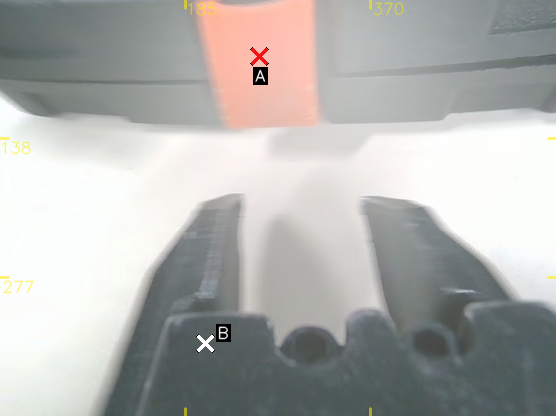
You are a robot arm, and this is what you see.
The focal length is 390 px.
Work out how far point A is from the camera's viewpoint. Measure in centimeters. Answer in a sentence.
The camera sees point A at a depth of 8.9 centimetres.
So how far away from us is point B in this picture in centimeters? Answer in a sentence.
The distance from the camera to point B comes out to 5.6 centimetres.
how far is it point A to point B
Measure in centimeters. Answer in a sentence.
Between point A and point B, the distance is 6.4 centimetres.
